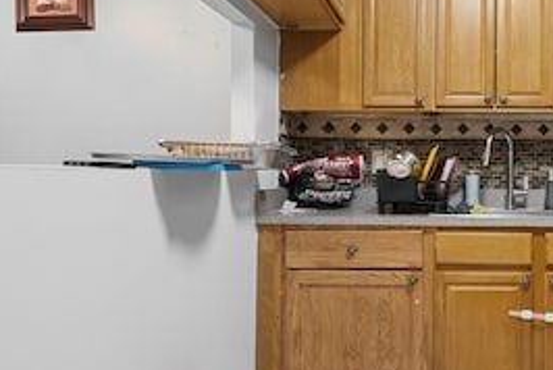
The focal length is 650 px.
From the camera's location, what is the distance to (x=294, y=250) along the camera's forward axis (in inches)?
110

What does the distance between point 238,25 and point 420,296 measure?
1357mm

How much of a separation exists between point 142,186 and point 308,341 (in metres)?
1.30

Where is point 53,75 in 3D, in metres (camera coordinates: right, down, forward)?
(-0.93, -0.48, 3.13)

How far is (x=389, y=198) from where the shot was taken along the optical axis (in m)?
2.93

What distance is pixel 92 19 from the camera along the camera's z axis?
307cm

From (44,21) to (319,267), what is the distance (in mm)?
1617

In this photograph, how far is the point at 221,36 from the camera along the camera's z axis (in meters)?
2.90

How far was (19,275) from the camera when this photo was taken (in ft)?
4.24

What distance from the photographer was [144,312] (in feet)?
5.78

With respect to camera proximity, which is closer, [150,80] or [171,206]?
[171,206]

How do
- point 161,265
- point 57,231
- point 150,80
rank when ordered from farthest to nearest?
point 150,80 > point 161,265 > point 57,231

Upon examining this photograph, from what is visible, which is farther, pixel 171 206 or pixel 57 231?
pixel 171 206

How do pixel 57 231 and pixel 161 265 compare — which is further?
pixel 161 265

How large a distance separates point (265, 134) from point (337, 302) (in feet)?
2.61

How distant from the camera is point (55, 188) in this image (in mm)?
1423

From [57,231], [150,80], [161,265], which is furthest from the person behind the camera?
[150,80]

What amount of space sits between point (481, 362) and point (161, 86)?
1811 millimetres

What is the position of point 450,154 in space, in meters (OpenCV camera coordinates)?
(0.90, -0.16, 3.23)

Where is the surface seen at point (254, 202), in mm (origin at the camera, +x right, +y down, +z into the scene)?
(-71, 74, 2819)

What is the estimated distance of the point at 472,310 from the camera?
2.62 meters

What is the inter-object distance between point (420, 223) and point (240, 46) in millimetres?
1040

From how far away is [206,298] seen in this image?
2.23m
